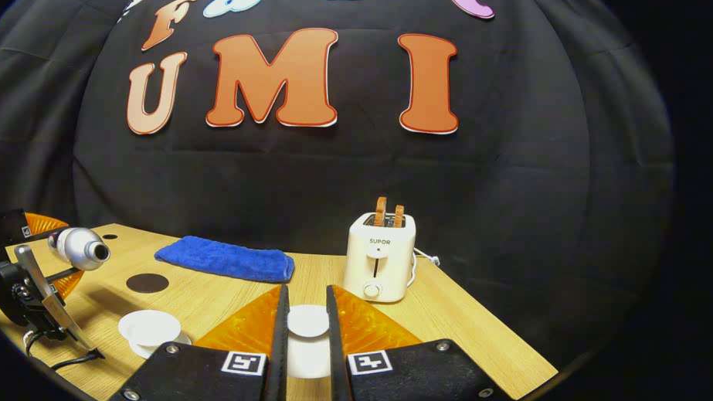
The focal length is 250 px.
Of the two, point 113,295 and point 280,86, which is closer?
point 113,295

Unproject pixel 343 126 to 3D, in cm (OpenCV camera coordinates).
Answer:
(-2.7, -19.8, 56.2)

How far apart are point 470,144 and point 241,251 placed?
65.8cm

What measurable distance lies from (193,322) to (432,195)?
585 mm

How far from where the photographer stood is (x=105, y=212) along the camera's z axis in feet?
2.013

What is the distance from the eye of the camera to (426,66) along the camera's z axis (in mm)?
513

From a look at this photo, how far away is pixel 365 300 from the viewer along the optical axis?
0.426 meters

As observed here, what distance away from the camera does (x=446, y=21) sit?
1.602 ft

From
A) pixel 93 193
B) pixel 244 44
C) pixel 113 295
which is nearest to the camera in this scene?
pixel 113 295

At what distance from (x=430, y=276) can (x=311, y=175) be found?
0.395 metres

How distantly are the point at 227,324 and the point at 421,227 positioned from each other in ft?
1.889

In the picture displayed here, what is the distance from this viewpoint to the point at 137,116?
56.0cm

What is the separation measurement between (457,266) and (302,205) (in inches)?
18.30

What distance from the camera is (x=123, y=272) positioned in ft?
1.177

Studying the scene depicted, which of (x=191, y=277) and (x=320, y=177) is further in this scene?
(x=320, y=177)

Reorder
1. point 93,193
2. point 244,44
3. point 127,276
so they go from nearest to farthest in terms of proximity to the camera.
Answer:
1. point 127,276
2. point 244,44
3. point 93,193

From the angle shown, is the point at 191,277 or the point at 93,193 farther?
the point at 93,193

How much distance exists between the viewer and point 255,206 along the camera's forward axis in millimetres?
624

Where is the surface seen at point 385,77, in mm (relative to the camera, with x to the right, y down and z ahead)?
(85, -329, 528)

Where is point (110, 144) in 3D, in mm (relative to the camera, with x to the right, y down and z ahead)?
(-932, -223, 570)

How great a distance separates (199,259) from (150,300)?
21.5 cm

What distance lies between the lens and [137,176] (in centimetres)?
59.3

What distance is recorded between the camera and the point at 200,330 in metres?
0.278
